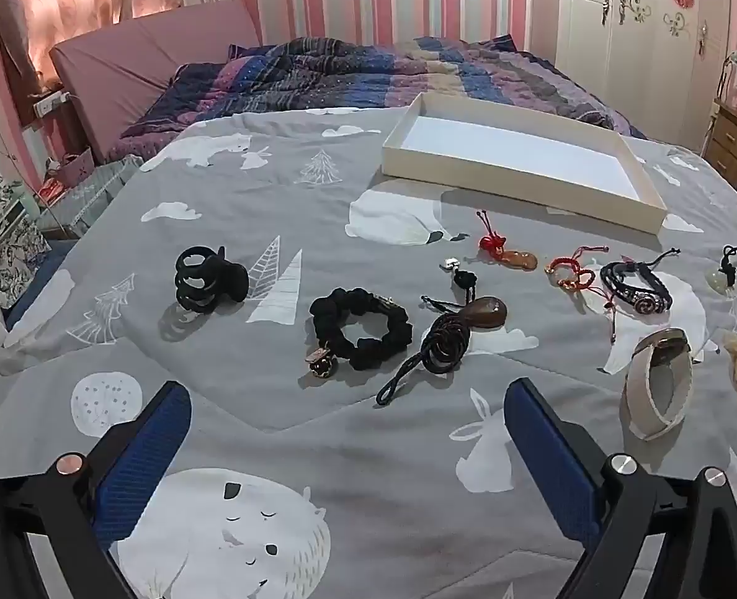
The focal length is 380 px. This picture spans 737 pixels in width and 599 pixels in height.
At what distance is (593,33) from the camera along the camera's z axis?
1.737 meters

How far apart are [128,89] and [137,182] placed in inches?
53.87

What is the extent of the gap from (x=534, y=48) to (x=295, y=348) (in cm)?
305.9

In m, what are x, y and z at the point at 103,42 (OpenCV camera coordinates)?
(-1.123, -1.093, 1.070)

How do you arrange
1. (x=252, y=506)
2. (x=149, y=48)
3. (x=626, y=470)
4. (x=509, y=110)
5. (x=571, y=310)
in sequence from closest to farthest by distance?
1. (x=626, y=470)
2. (x=252, y=506)
3. (x=571, y=310)
4. (x=509, y=110)
5. (x=149, y=48)

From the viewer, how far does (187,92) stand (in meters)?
1.404

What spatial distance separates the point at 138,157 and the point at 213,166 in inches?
42.97

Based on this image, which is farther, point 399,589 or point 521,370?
point 521,370

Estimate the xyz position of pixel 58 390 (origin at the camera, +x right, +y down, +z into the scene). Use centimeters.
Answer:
(-22.4, 7.1, 20.7)

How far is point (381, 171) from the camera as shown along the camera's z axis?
1.346 ft

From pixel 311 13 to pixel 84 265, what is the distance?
2981mm

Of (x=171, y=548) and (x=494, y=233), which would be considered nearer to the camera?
(x=171, y=548)

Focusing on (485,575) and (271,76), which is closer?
(485,575)

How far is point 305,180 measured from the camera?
1.314 feet

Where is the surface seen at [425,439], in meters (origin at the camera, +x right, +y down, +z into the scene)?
(0.032, 0.078, 0.202)

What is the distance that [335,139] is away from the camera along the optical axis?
47.3cm

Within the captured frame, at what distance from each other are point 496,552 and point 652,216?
1.190ft

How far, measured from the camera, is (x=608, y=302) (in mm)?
264

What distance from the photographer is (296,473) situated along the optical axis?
188mm

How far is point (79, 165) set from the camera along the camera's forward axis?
1088 millimetres

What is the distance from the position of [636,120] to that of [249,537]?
3.167m

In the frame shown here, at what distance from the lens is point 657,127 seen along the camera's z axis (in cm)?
208.5

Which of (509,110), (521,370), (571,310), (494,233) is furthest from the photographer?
(509,110)
